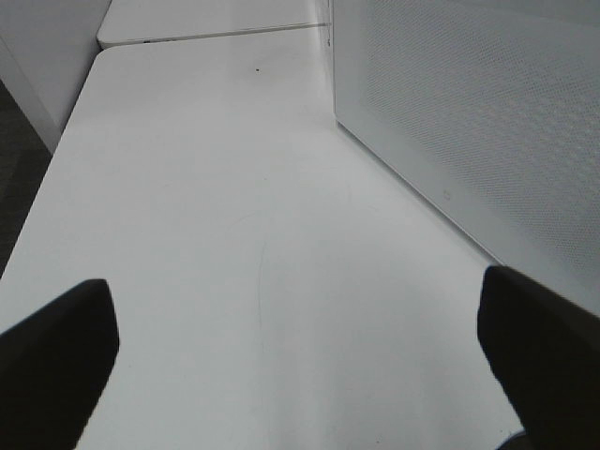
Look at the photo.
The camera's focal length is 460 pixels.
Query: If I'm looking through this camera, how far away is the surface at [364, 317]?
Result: The surface at [364, 317] sits about 38.3 cm away.
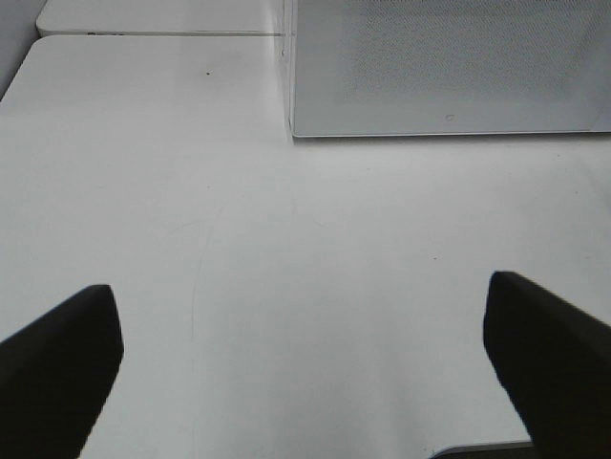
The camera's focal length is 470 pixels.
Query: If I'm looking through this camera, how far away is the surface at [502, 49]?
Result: The surface at [502, 49] sits about 47.9 cm away.
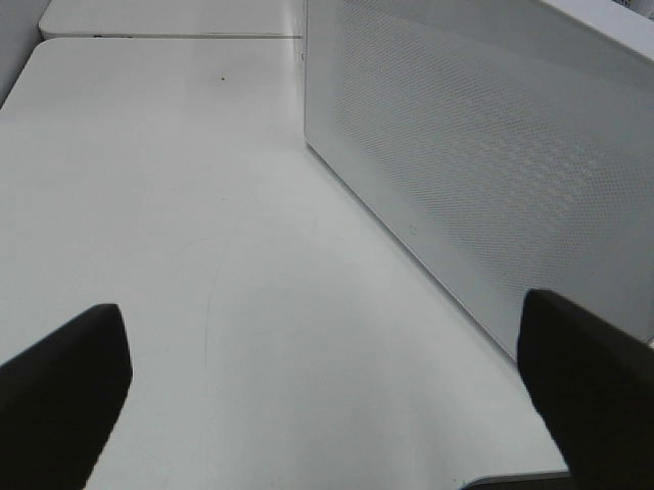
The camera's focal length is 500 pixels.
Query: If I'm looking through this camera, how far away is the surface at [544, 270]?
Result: The surface at [544, 270] sits about 32.8 cm away.
